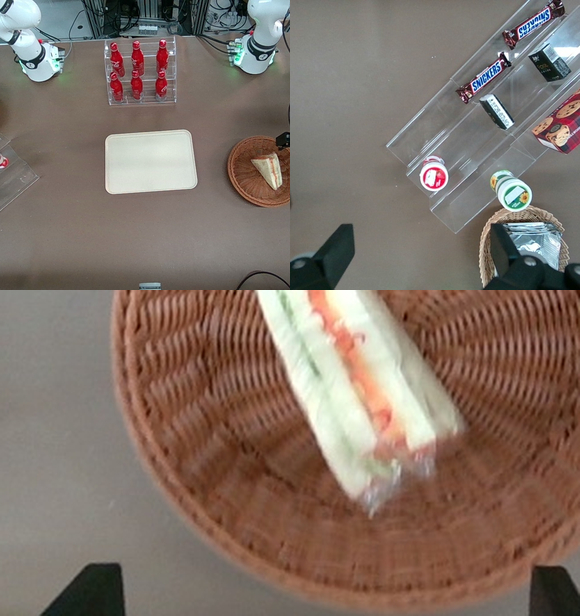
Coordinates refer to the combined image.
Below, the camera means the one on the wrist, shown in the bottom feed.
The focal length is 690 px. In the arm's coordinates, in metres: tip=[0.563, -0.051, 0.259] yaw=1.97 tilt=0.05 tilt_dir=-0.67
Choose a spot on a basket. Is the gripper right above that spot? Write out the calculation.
Basket: pixel (540, 310)
Going straight down, the gripper lands at: (369, 415)
Gap right in the image ≈ 0.090 m
Gap up in the image ≈ 0.031 m
Image right, in the arm's axes = (cos(yaw), sin(yaw)) = (cos(1.97), sin(1.97)) = (-0.389, 0.921)
Image up, in the arm's axes = (-sin(yaw), cos(yaw)) = (-0.921, -0.389)
Move = gap right × image right + gap up × image up = 0.090 × (-0.389, 0.921) + 0.031 × (-0.921, -0.389) = (-0.064, 0.071) m
New position = tip + move = (0.563, -0.051) + (-0.064, 0.071) = (0.499, 0.020) m
Distance to move = √((-0.064)² + 0.071²) = 0.096 m
Lined up (within 0.02 m)? 0.096 ≥ 0.02, so no
